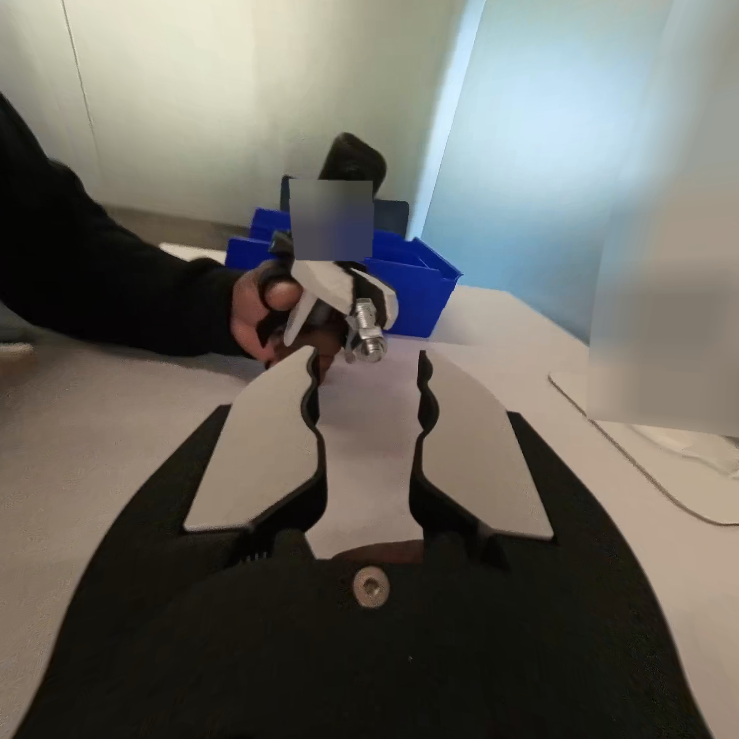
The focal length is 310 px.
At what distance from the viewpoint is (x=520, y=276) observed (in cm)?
76.9

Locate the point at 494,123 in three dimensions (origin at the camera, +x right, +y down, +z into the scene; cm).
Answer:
(36.5, -71.6, 90.3)

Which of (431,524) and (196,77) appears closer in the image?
(431,524)

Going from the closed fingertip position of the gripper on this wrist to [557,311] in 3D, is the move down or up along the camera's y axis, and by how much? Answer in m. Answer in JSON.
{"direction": "up", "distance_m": 0.112}

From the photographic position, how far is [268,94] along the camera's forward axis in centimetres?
104.8

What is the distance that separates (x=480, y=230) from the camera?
0.937 metres

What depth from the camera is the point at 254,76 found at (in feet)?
3.327

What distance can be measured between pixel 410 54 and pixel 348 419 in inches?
55.14

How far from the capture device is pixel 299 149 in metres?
1.157

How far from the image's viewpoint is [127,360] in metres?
0.283

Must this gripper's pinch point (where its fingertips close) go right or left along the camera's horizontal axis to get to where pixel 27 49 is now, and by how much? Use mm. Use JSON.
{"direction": "left", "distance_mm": 956}

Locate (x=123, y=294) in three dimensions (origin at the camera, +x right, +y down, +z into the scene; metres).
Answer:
(-0.228, -0.070, 0.288)

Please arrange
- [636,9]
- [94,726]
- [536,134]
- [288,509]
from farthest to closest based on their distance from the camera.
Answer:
[536,134] → [636,9] → [288,509] → [94,726]

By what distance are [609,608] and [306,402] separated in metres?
0.079

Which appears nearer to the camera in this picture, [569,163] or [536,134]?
[569,163]

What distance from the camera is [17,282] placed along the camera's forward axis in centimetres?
27.1

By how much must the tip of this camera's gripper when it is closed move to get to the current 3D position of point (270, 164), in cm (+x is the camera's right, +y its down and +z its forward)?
(-36.9, -75.5, 101.3)

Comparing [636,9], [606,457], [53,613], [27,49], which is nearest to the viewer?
[53,613]

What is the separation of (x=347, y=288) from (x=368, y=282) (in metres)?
0.039

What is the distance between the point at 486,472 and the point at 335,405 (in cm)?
22.6

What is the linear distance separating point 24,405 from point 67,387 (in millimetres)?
26

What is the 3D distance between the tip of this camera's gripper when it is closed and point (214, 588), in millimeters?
108

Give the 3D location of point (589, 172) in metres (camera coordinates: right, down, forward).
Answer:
(0.430, -0.385, 0.607)

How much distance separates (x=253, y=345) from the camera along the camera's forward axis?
0.889 ft

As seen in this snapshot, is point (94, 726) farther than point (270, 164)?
No

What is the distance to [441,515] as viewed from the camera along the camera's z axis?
6.9cm

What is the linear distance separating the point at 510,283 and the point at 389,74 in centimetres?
91.9
